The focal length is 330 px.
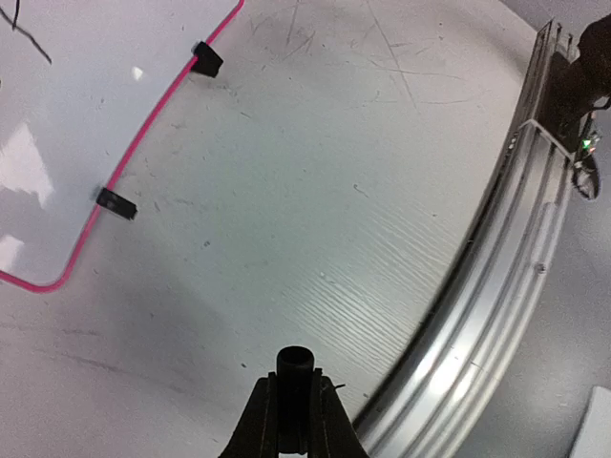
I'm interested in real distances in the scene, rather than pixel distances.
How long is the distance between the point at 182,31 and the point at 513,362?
0.45 metres

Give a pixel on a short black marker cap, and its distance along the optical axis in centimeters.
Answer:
[295,367], 8.3 centimeters

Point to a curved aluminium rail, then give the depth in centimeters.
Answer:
(496, 286), 26.8 centimeters

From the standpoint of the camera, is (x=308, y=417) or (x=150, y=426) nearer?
(x=308, y=417)

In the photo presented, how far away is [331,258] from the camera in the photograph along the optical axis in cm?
26.6

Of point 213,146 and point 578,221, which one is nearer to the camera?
point 213,146

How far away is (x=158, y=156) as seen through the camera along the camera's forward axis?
265 mm

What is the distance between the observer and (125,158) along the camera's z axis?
9.16 inches

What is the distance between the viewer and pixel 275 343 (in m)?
0.25

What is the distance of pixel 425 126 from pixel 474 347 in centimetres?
22.2

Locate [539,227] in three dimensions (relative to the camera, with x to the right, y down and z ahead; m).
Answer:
(0.265, 0.005, 0.288)

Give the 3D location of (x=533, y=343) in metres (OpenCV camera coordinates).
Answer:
(0.255, 0.131, 0.271)

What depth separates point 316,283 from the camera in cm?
26.0

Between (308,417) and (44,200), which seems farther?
(44,200)

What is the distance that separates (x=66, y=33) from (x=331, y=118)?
0.24m

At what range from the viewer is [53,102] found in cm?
17.2

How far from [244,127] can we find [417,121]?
0.569ft

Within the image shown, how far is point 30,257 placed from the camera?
0.585 feet

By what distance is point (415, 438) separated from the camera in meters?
0.23
